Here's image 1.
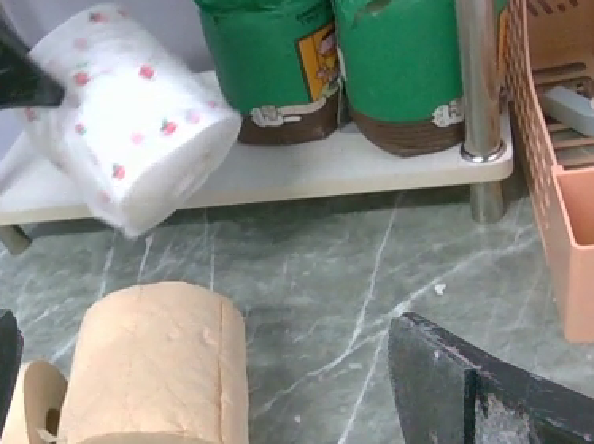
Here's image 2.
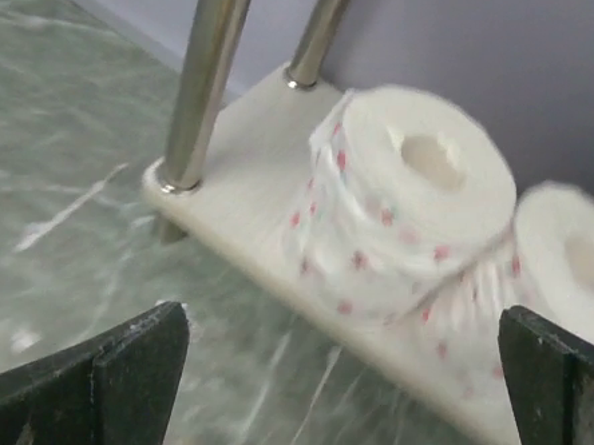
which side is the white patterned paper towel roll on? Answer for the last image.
right
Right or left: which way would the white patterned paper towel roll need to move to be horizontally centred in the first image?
right
